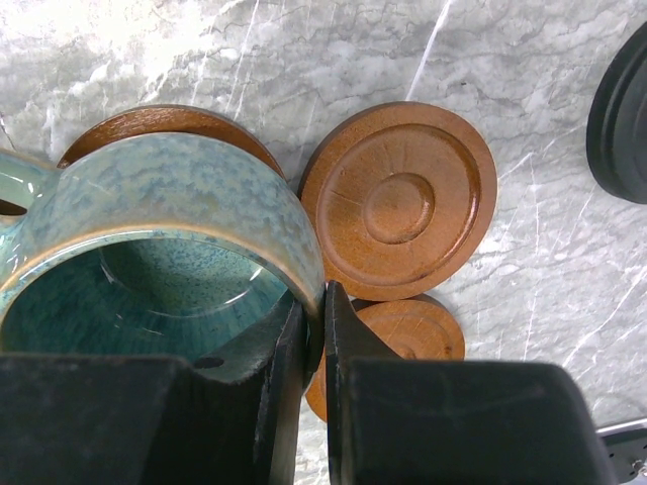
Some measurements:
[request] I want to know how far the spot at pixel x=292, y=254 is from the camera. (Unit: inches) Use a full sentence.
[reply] The range from the camera to the spot at pixel x=292, y=254 is 4.6 in.
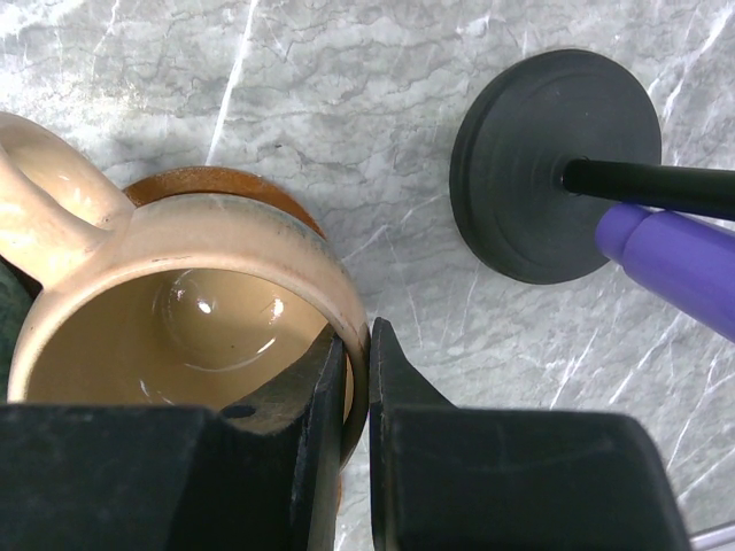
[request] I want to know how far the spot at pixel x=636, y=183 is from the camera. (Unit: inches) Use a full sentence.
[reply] The range from the camera to the spot at pixel x=636, y=183 is 6.9 in.
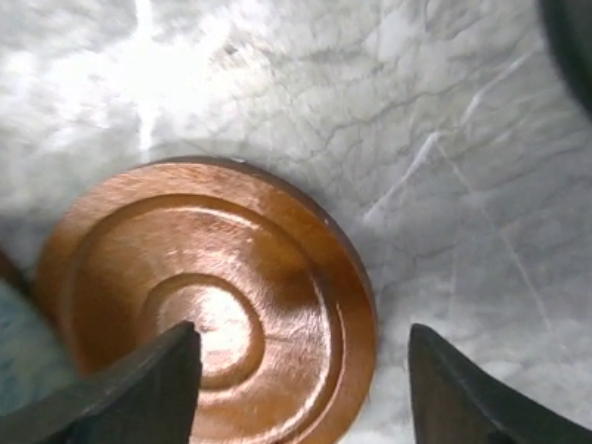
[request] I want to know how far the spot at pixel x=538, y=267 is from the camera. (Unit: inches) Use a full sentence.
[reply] The range from the camera to the spot at pixel x=538, y=267 is 6.5 in.
